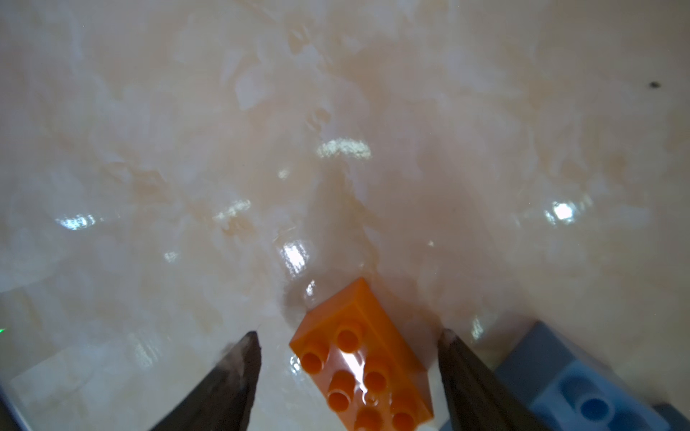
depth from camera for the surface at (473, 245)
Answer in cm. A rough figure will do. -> 9 centimetres
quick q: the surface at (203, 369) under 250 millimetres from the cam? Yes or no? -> Yes
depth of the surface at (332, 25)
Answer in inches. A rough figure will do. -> 4 inches
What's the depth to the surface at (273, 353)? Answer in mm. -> 115 millimetres
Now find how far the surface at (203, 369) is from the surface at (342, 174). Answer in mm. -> 117 millimetres
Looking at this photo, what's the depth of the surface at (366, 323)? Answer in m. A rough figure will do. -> 0.08 metres
